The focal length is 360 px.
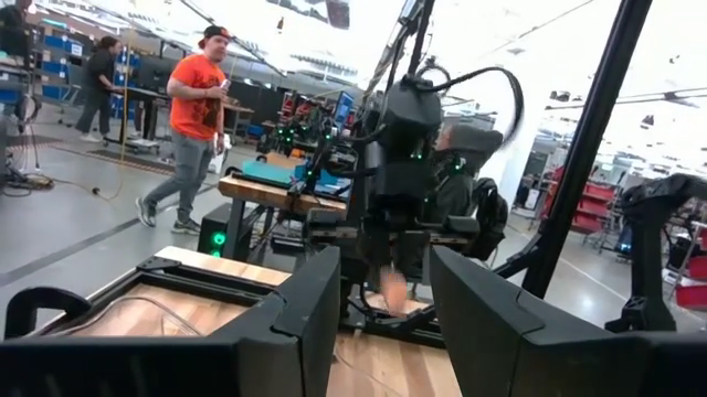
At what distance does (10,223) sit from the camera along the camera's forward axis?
2.604m

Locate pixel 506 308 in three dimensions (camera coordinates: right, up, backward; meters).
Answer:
(0.028, -0.020, -0.067)

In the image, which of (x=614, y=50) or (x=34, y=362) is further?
(x=614, y=50)

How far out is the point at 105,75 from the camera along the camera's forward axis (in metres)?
4.596

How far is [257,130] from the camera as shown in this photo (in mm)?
5327

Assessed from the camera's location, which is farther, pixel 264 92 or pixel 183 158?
pixel 264 92

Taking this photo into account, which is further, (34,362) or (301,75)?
(301,75)

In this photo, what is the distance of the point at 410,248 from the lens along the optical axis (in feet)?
1.239

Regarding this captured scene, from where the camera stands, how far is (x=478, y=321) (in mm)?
74

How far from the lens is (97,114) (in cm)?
484.1

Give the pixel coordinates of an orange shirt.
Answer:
(193,75)

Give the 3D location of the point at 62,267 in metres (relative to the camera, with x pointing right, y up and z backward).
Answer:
(-1.847, -0.417, -2.225)

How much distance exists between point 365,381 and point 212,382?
0.589 metres

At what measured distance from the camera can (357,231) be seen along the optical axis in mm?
390

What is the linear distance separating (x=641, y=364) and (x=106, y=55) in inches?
232.03

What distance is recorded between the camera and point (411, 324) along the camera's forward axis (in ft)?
2.299

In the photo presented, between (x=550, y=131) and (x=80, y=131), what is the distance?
669.0 cm

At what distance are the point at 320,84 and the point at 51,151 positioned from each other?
3644 millimetres
